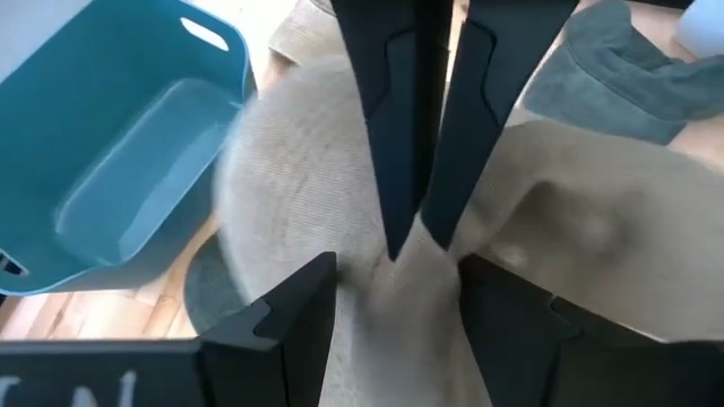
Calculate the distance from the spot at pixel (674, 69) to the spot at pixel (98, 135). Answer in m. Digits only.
0.608
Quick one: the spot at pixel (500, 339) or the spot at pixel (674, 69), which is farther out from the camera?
spot at pixel (674, 69)
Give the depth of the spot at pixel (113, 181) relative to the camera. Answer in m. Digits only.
0.410
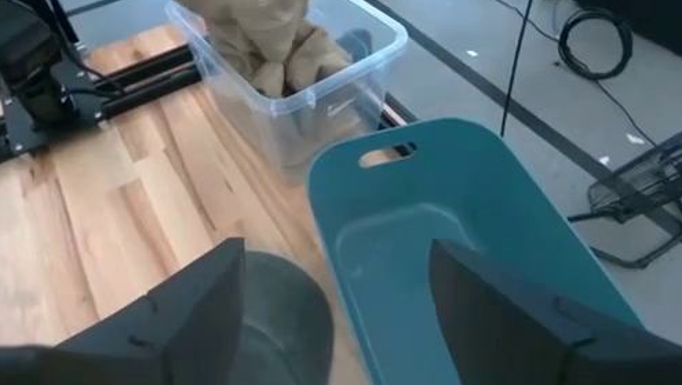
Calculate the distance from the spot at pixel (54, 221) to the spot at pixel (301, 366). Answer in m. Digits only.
0.349
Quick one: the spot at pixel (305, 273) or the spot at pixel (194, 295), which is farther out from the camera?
spot at pixel (305, 273)
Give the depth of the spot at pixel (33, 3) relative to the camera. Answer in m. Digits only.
0.739
